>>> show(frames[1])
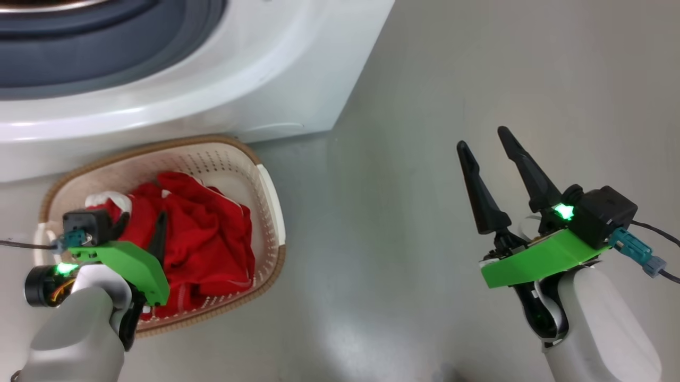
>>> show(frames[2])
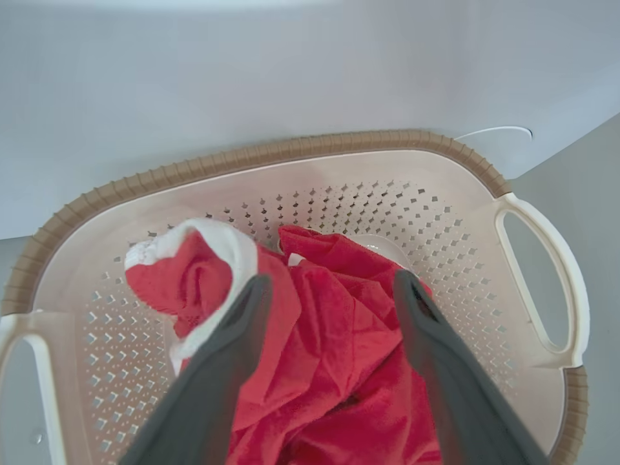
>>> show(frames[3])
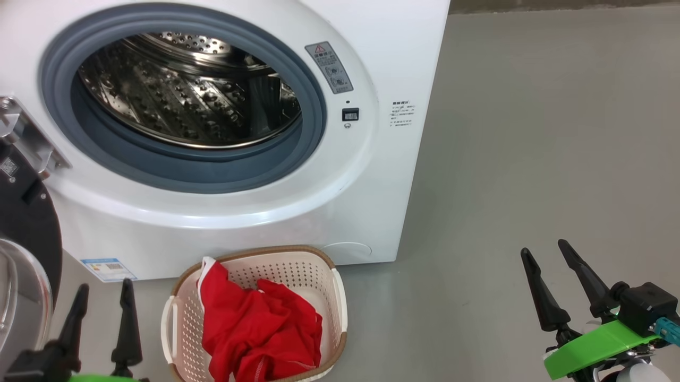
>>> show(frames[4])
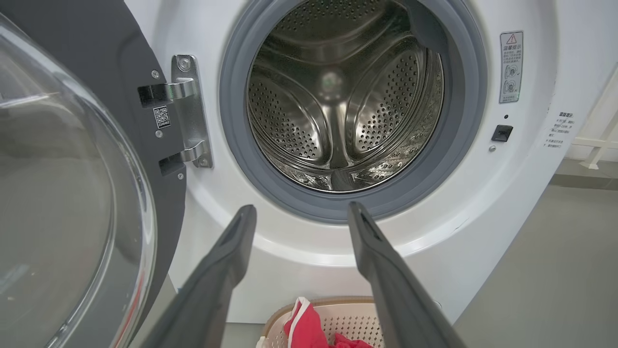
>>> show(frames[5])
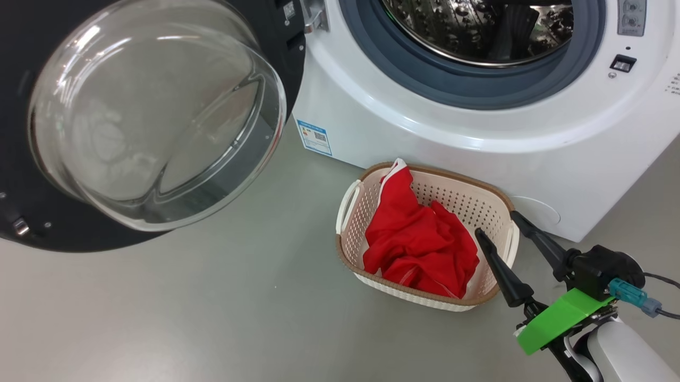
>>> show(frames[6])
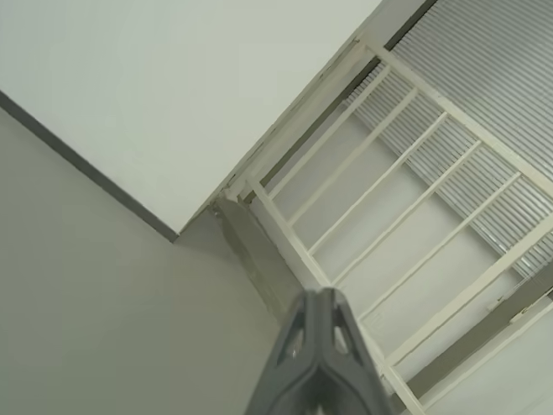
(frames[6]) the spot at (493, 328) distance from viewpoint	1.032 meters
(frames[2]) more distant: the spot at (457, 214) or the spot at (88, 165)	The spot at (457, 214)
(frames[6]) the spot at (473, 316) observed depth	1.066 meters
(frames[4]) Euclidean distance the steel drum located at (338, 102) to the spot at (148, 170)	0.455 meters
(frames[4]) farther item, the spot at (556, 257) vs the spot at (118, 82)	The spot at (556, 257)
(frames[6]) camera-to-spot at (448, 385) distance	1.052 meters
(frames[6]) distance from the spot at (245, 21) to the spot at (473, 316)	0.982 meters
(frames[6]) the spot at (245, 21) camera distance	1.051 meters
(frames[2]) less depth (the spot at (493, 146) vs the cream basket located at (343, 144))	The cream basket located at (343, 144)
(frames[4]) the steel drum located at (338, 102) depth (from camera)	0.576 meters
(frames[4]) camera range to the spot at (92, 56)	0.151 meters
